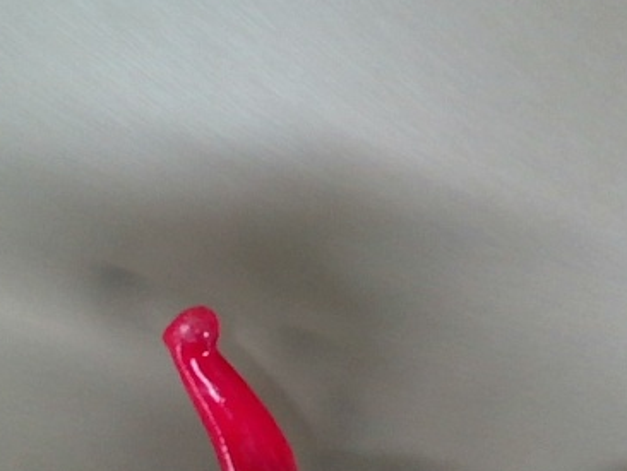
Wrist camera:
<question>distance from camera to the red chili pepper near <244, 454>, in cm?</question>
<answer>13.8 cm</answer>
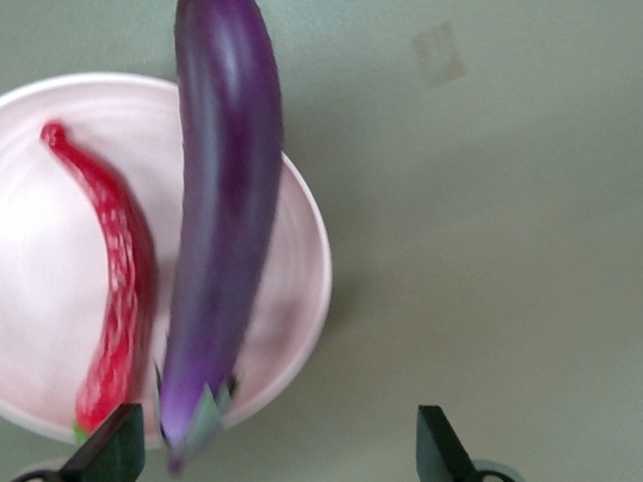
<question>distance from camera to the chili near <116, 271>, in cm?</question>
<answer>23.1 cm</answer>
